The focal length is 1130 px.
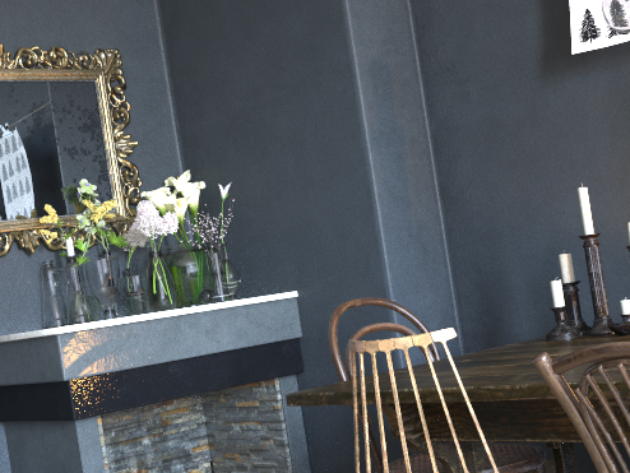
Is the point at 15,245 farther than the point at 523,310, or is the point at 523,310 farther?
the point at 15,245

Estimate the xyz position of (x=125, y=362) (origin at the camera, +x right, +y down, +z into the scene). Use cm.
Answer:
(-62, 41, 367)

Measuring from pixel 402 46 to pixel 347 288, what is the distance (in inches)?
33.8

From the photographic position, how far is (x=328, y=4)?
390cm

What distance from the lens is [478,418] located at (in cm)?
259

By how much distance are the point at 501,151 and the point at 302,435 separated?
1.27 meters

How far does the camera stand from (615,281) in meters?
3.48

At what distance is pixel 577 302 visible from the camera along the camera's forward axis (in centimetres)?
325

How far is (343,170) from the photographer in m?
3.91

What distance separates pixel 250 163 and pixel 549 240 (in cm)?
122

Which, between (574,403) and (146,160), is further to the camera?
(146,160)

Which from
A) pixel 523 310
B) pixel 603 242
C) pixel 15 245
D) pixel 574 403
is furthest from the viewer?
pixel 15 245

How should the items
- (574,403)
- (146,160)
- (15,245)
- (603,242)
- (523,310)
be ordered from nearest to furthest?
(574,403)
(603,242)
(523,310)
(15,245)
(146,160)

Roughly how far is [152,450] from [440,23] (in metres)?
1.92

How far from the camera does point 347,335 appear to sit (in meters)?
3.97

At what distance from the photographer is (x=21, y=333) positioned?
370 cm

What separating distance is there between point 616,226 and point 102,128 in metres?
2.02

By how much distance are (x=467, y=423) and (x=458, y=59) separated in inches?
64.2

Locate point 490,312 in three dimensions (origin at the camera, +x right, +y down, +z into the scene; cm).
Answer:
(59, 26, 386)

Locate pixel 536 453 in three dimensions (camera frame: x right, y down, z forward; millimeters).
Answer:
(587, 576, 3006)

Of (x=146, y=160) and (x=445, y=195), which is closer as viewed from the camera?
(x=445, y=195)

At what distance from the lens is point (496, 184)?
380 cm

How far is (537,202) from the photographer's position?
3.67 meters
